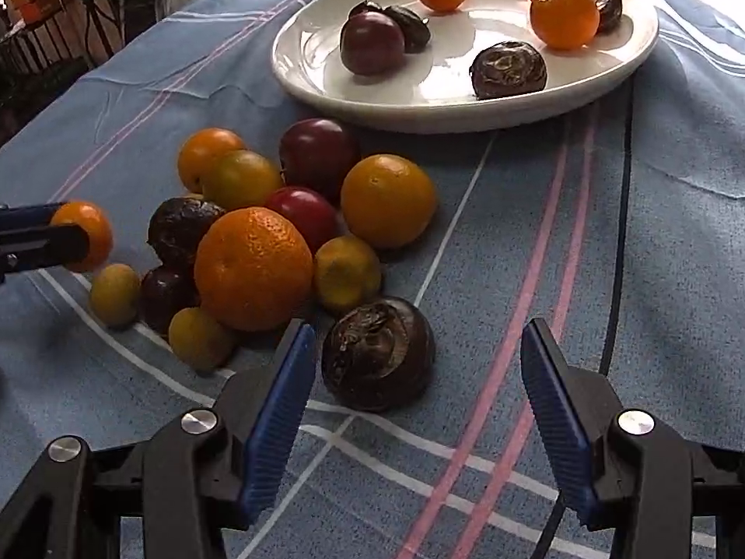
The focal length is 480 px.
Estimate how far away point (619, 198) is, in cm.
19.7
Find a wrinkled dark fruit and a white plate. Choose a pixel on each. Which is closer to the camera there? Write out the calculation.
Wrinkled dark fruit: at (379, 353), depth ≈ 14.2 cm
White plate: at (639, 45), depth ≈ 24.4 cm
Compare the depths: 14.2 < 24.4
Closer: wrinkled dark fruit
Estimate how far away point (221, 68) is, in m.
0.367
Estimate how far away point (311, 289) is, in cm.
16.9
